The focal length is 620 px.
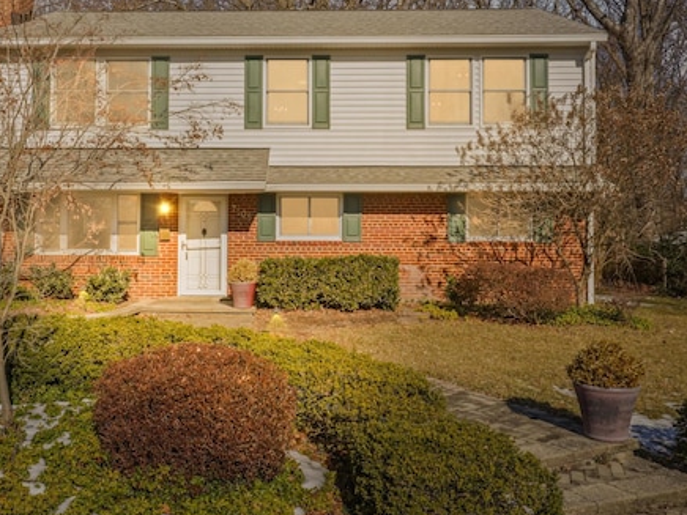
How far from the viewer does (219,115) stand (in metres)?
14.0

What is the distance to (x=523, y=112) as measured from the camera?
45.7ft

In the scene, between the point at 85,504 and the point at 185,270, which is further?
the point at 185,270

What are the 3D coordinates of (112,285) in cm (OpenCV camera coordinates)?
(-484, 60, 1263)

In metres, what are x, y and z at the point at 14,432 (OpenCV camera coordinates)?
(-2.85, 1.51, 5.24)

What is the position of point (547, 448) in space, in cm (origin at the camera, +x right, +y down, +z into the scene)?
(180, 168, 583)

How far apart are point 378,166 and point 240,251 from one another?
3.74m

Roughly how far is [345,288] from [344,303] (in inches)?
11.6

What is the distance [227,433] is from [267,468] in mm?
476

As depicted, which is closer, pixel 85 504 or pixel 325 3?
pixel 85 504

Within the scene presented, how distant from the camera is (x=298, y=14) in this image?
15.9 metres

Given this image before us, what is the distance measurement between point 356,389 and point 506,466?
1.67m

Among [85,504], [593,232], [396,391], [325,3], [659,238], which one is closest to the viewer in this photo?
[85,504]

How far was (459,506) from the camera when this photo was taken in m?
4.08

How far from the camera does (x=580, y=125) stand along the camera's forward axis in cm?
1290

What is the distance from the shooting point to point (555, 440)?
6030mm

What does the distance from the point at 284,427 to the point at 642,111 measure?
10784 millimetres

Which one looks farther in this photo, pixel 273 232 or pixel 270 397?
pixel 273 232

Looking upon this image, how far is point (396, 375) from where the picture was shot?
609cm

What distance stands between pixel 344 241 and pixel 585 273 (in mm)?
5097

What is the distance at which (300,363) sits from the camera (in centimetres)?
622

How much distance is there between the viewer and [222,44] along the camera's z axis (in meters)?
13.6

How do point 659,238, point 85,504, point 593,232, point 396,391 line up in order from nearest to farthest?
1. point 85,504
2. point 396,391
3. point 593,232
4. point 659,238
